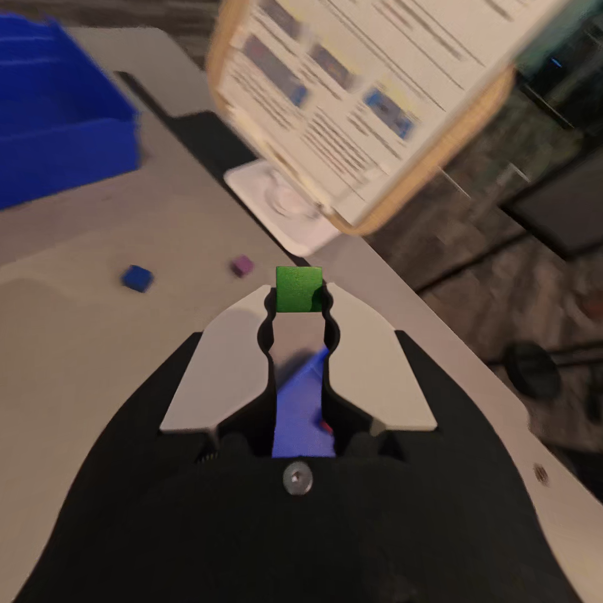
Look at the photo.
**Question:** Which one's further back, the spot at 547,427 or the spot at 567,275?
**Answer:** the spot at 567,275

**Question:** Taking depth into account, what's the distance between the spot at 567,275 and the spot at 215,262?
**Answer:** 128.2 inches

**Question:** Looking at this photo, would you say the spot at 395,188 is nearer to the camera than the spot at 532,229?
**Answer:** yes

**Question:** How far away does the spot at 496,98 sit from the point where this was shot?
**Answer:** 9.6 inches

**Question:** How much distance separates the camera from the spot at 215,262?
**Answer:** 16.5 inches

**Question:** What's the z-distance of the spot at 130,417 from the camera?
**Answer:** 2.6 inches

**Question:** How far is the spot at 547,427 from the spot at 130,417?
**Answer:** 86.4 inches

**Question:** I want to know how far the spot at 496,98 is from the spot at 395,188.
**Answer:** 4.5 inches

